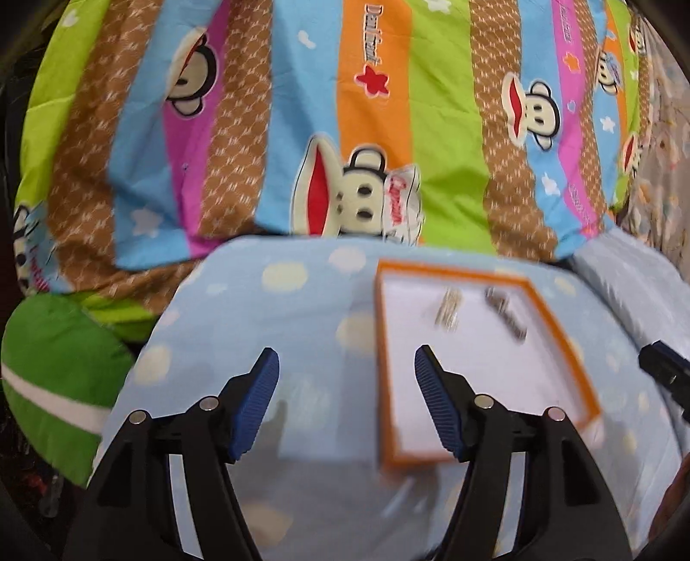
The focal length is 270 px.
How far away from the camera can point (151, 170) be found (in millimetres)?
320

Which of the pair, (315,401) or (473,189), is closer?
(315,401)

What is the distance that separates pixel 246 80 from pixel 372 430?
533 mm

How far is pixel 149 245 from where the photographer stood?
36.3 cm

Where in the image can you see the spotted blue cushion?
[268,311]

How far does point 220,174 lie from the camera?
0.391 metres

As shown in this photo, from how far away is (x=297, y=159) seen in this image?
1.234 feet

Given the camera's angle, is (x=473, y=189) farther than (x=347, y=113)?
Yes

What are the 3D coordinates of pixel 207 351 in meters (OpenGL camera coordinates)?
(-0.121, -0.063, -0.205)

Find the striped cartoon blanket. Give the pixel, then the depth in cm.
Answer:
(367, 130), 37.3 cm

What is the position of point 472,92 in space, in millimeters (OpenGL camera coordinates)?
(254, 375, -387)

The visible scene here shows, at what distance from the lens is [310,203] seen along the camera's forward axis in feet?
1.278

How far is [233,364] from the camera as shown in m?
0.199

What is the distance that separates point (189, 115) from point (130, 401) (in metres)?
0.472

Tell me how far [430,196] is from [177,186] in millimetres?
439

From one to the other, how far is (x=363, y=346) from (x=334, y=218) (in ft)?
0.741

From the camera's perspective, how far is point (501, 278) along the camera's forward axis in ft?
0.957

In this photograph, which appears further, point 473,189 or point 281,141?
point 473,189

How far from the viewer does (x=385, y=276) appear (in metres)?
0.294
